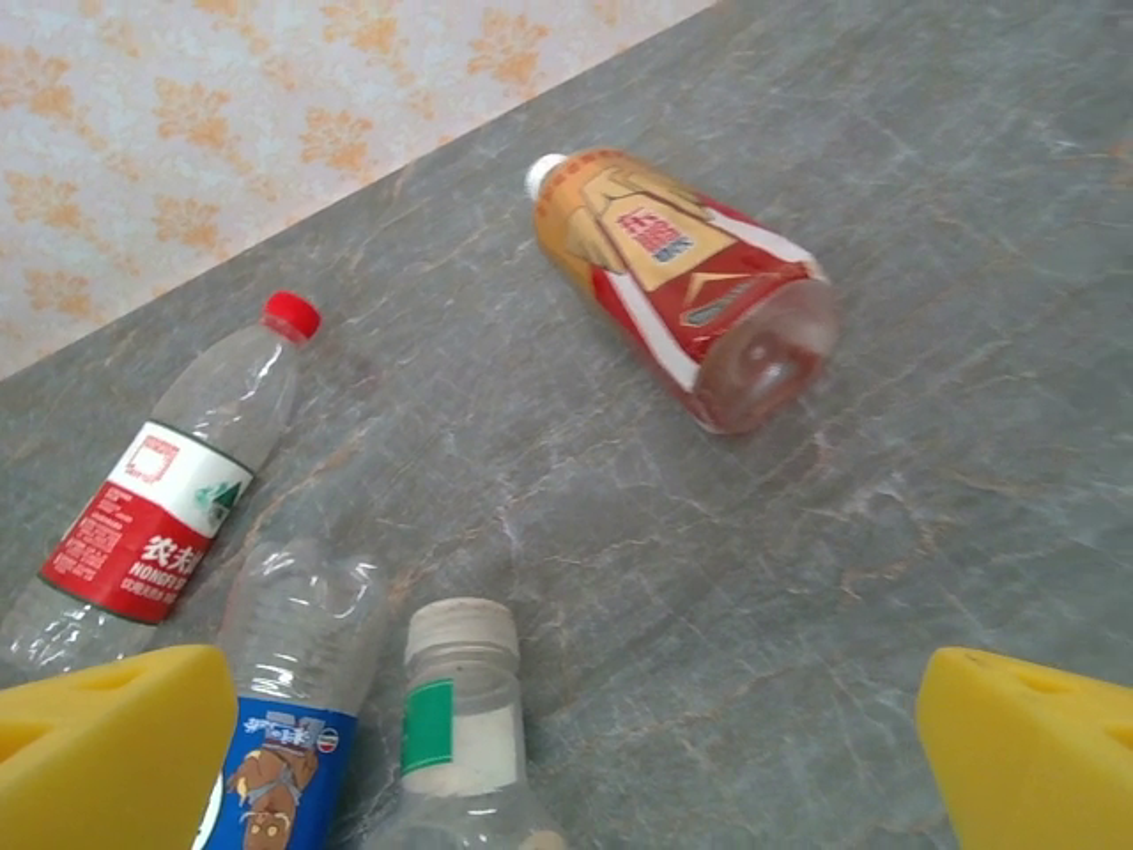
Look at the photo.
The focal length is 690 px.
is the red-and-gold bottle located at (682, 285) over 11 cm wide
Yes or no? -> no
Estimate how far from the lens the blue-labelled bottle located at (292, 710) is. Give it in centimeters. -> Maybe 24.5 cm.
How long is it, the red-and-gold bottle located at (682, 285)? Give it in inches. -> It's about 5.7 in long.
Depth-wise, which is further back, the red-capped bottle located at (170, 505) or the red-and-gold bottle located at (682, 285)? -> The more distant is the red-capped bottle.
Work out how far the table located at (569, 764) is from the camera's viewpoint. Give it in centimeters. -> Roughly 24.3 cm from the viewpoint.
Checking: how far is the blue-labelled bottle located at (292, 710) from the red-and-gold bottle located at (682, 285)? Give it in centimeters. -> 20.8 cm
